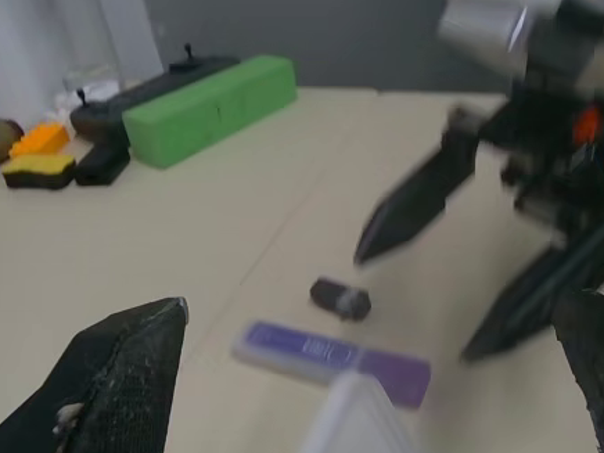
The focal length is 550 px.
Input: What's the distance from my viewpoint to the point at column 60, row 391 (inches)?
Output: 2.6 in
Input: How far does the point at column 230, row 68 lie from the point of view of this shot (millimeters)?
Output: 655 mm
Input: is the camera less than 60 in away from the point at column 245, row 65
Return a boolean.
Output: true
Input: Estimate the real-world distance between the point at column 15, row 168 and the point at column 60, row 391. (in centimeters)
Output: 57.1 cm
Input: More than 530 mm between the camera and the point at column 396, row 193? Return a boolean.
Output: false
